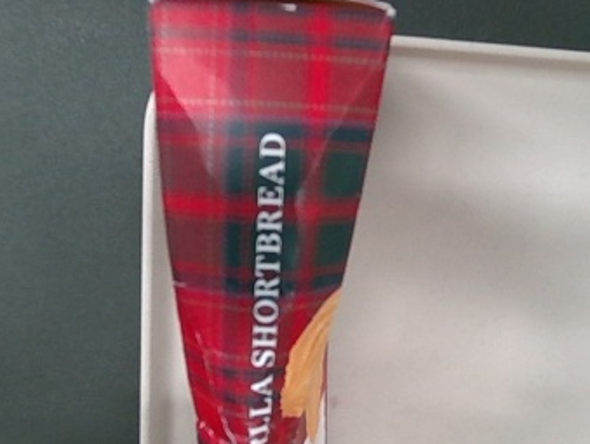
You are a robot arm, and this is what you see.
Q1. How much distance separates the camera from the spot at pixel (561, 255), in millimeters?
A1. About 239 mm.

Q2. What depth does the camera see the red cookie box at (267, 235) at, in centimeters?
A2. Estimated at 11.0 cm.

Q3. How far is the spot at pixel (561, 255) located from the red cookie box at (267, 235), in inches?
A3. Estimated: 6.4 in.

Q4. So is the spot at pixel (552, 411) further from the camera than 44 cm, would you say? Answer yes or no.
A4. No.

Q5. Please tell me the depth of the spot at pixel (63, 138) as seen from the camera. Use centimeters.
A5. The camera is 22.2 cm from the spot at pixel (63, 138).

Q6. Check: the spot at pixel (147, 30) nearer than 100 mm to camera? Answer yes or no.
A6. No.

